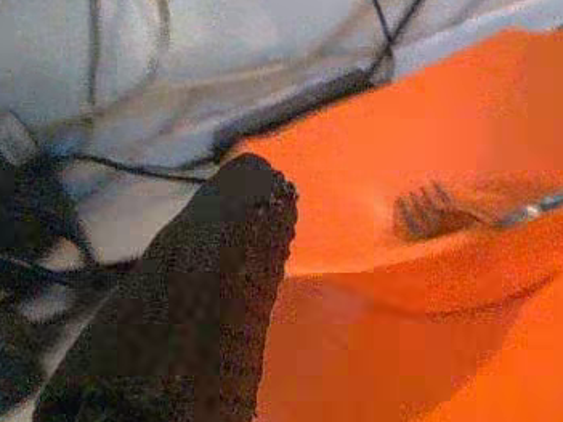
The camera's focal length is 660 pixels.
Work out how far the surface at (x=50, y=265) is from the camera's viewpoint.
46.9 cm

Quick sanity check: the surface at (x=396, y=230) more than 52 cm out from the camera?
No

Which has the lower depth value, the surface at (x=457, y=398) or the surface at (x=419, y=316)?
The surface at (x=457, y=398)

Is the camera more than 14 cm away from the surface at (x=531, y=283)?
Yes

How much distance separates the camera from the surface at (x=92, y=342)?
7.0 cm

distance from camera to the surface at (x=103, y=154)?
56.4 cm

